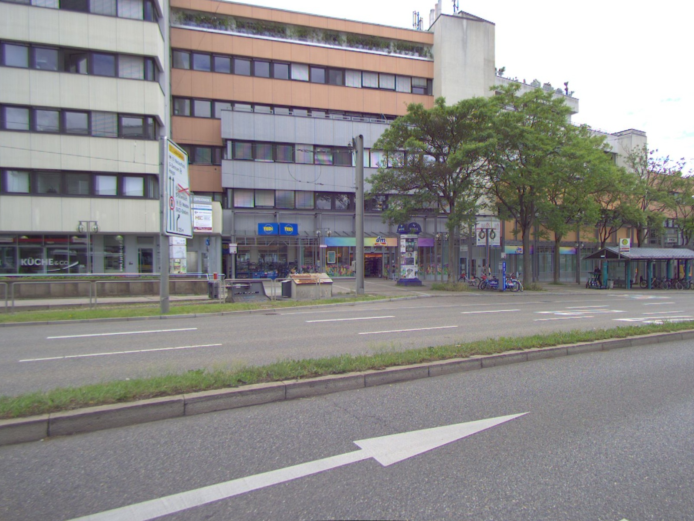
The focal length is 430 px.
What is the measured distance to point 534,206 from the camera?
97.6 ft

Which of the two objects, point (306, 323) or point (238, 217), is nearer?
point (306, 323)

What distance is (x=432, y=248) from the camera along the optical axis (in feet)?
120

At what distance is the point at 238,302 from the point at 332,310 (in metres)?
3.69

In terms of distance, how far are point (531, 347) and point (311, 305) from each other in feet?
36.7

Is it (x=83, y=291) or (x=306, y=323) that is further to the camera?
(x=83, y=291)

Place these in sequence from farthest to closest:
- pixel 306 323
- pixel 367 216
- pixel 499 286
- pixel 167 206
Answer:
pixel 367 216
pixel 499 286
pixel 167 206
pixel 306 323

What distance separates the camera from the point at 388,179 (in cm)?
2660

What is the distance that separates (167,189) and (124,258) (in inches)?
774

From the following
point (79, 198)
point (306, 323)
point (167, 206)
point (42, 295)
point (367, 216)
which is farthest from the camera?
point (367, 216)

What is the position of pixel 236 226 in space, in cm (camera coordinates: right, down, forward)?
(-892, -261, 3499)

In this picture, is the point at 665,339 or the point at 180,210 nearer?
the point at 665,339

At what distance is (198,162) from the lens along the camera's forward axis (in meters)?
36.9

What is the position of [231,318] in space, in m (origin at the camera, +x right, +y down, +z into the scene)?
(-3.46, 1.67, 12.98)

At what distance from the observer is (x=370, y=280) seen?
3210 cm

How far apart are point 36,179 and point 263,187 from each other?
15.1m

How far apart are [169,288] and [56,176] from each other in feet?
52.4

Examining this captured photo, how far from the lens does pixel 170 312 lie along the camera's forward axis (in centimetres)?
1396

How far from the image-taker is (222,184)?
34737 mm

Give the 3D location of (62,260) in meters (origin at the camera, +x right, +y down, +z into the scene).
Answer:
(-19.66, 0.02, 30.40)

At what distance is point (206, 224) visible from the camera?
97.5ft

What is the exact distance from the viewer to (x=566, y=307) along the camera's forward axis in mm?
16356

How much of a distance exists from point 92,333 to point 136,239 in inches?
970
